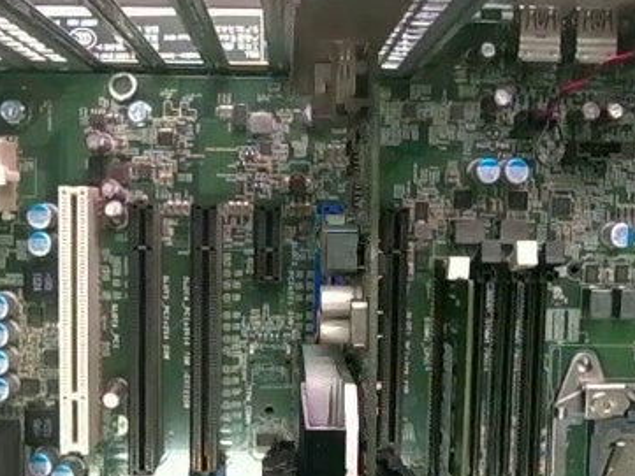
Using depth, how far is the point at (58,100) from the point at (203,301)? I need it in centimetres. Just the number.
8.2
Can you estimate how far the point at (282,202) is from the point at (556,273)? I need it in centimetres. Just the number.
9.1
How far into the scene is the point at (203,301), counting from the camera? I need it in centimetres. Just the number.
23.1
